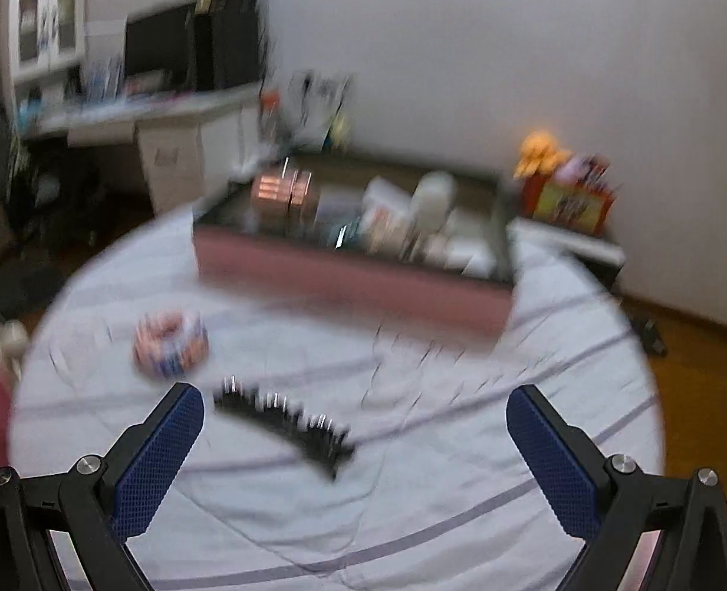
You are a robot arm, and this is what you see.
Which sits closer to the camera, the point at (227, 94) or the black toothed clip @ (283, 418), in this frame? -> the black toothed clip @ (283, 418)
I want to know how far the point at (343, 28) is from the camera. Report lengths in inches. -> roughly 44.4 inches
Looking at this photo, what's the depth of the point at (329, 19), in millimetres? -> roughly 1114 millimetres
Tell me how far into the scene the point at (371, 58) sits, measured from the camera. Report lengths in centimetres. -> roughly 118.5 centimetres
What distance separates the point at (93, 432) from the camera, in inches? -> roughly 7.0 inches
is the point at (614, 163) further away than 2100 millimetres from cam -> nope
